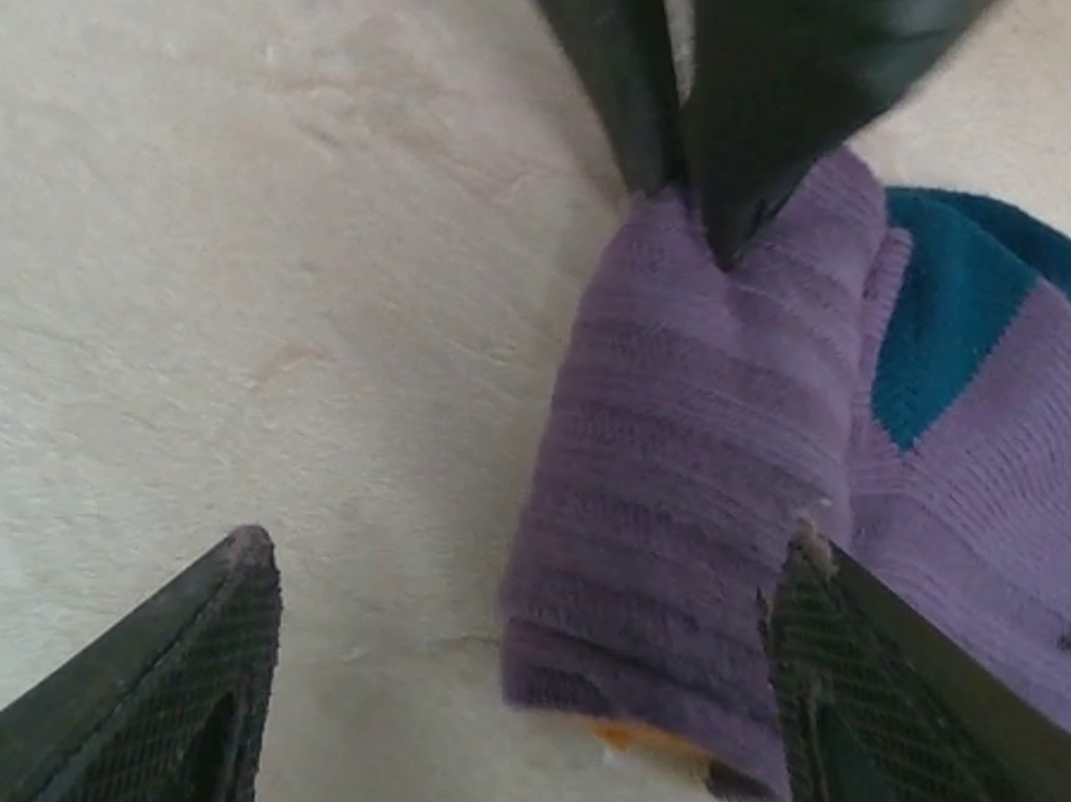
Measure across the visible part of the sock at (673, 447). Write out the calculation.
True span ≈ 3.9 cm
Opposite edges: (551, 418), (845, 489)
Span in the image = √((845 − 551)² + (489 − 418)²) = 302 px
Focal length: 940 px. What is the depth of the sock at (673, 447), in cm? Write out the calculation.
Distance = focal length × true span / span in the image = 940 × 3.9 / 302 = 12.1 cm
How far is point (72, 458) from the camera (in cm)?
12.7
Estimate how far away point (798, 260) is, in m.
0.139
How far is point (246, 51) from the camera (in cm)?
15.4
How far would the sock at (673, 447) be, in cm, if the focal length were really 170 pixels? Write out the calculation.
Distance = focal length × true span / span in the image = 170 × 3.9 / 302 = 2.2 cm
